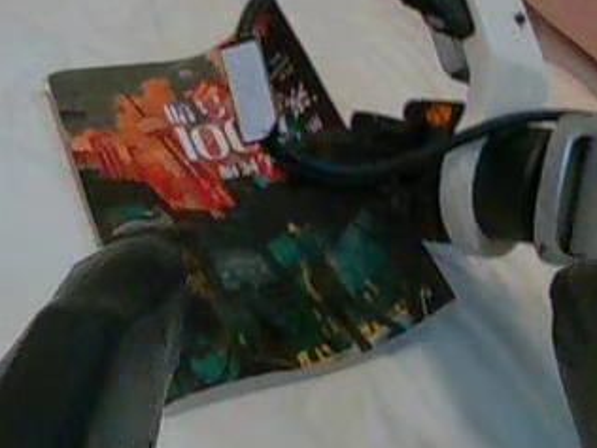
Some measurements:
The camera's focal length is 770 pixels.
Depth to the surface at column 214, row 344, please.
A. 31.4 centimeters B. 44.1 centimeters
A
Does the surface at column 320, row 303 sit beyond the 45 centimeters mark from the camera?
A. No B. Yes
A
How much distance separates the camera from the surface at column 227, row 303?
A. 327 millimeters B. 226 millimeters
A
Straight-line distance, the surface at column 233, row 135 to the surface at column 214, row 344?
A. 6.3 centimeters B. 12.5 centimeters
B
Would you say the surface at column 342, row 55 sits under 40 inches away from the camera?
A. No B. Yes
B
